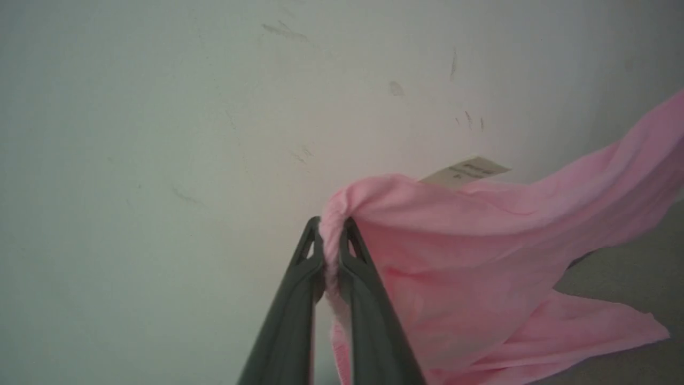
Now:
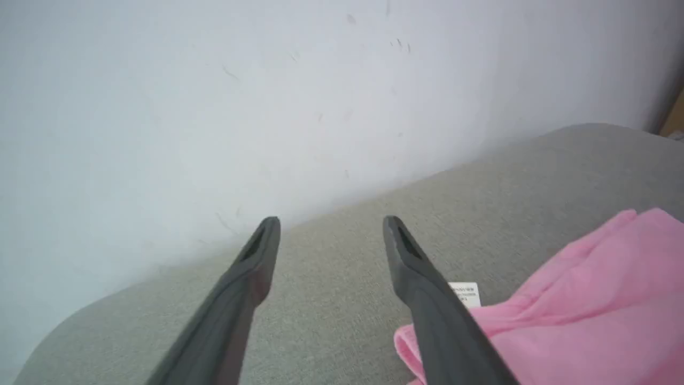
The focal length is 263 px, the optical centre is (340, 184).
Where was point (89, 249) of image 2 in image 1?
out of view
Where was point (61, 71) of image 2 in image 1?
out of view
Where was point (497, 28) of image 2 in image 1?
[607, 107]
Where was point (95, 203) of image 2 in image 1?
out of view
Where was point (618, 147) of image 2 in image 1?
out of view
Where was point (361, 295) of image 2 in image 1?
out of view
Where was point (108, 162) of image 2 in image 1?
out of view
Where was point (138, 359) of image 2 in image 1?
out of view
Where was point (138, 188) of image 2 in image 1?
out of view
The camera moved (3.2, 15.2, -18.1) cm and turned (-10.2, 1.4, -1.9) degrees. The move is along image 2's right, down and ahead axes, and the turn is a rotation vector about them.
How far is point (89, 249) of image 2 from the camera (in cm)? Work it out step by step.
Match in image 1: out of view, so can't triangulate
Estimated depth ≈ 44.0 cm
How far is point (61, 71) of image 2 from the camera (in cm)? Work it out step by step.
Match in image 1: out of view, so can't triangulate
Estimated depth ≈ 30.4 cm
